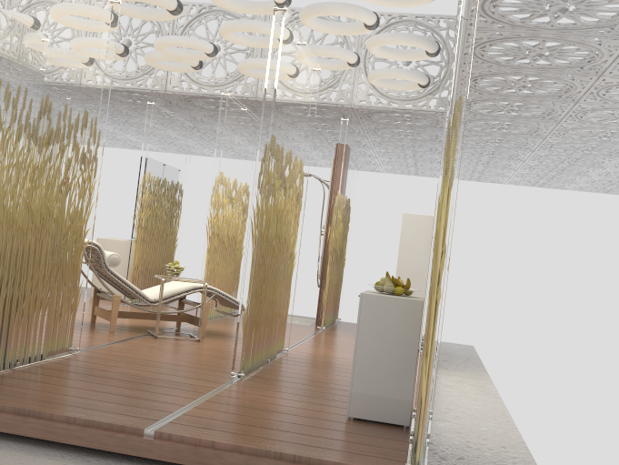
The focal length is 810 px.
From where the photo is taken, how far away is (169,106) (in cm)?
1154

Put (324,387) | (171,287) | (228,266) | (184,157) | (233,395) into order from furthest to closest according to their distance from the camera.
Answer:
(184,157) → (228,266) → (171,287) → (324,387) → (233,395)

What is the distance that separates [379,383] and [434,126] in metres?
6.91

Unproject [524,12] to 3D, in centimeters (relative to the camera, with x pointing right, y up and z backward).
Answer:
(152, 156, -583)

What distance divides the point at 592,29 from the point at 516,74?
156cm

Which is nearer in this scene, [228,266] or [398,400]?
[398,400]

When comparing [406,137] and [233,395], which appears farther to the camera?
[406,137]

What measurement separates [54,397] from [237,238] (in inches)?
238

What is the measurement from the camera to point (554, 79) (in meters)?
7.69

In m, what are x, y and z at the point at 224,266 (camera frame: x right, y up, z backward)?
(-1.03, -0.41, -9.67)

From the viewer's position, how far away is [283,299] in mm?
6750

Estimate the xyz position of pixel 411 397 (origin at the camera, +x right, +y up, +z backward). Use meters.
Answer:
(0.57, -0.93, -4.59)

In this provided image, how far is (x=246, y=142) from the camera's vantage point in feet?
33.2

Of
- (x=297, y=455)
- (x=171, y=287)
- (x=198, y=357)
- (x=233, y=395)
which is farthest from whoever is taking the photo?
(x=171, y=287)

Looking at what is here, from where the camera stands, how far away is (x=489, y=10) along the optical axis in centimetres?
586

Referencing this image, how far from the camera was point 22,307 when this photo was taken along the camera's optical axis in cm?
487

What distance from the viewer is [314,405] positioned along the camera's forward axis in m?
4.94

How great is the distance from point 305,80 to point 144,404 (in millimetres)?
3315

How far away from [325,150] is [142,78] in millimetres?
4809

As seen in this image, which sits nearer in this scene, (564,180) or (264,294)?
(264,294)

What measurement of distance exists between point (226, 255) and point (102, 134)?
4124 mm

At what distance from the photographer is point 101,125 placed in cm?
573

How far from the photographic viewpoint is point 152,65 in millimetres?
9905
